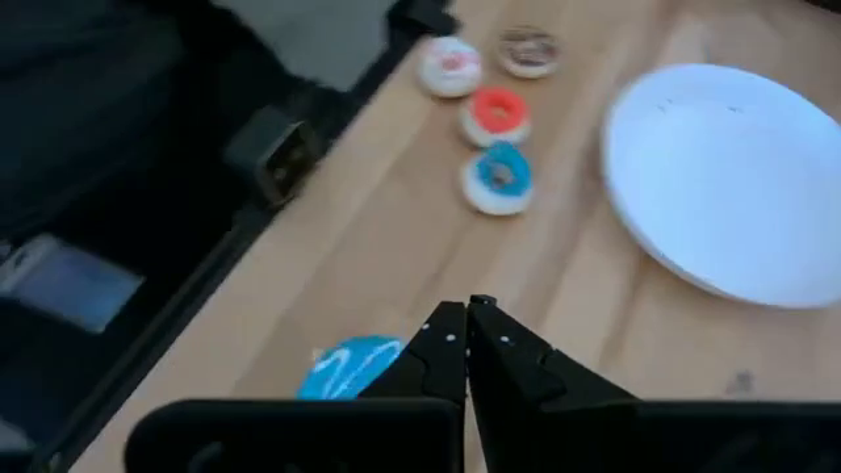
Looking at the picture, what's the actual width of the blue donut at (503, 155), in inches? around 1.5in
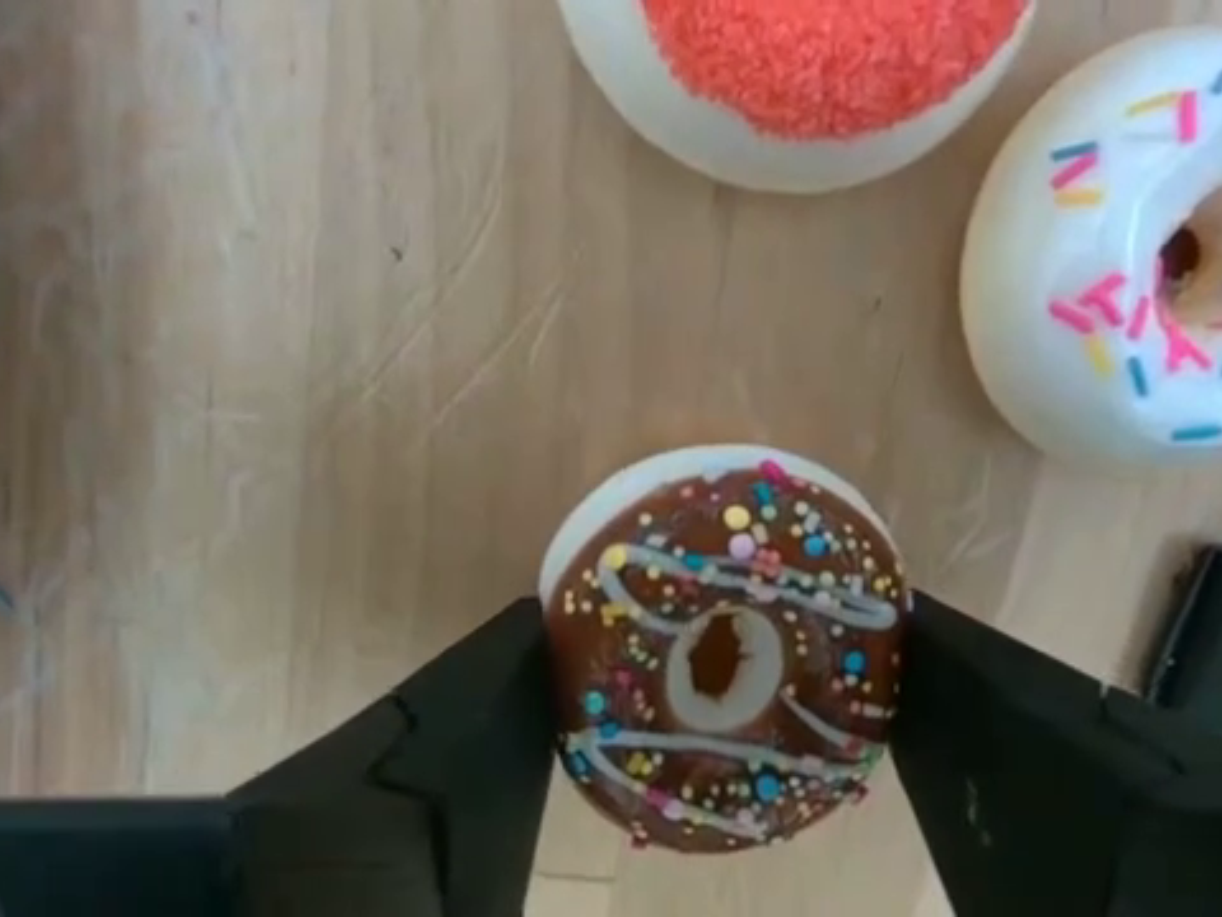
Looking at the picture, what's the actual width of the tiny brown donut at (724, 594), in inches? around 1.5in
